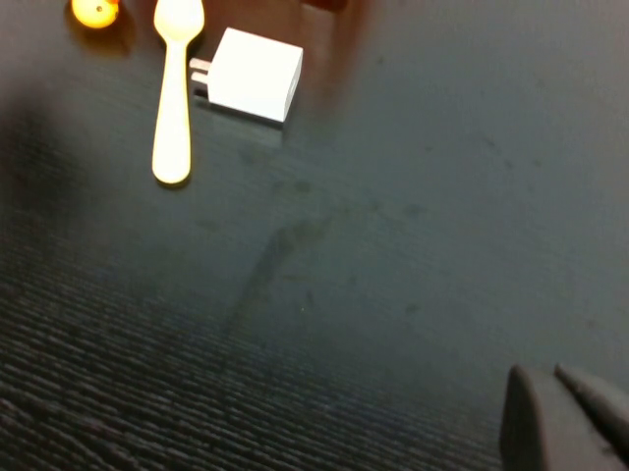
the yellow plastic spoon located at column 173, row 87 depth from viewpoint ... 398 millimetres
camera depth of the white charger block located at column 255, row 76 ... 390 millimetres
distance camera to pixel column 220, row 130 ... 401 millimetres
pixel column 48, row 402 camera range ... 312 millimetres
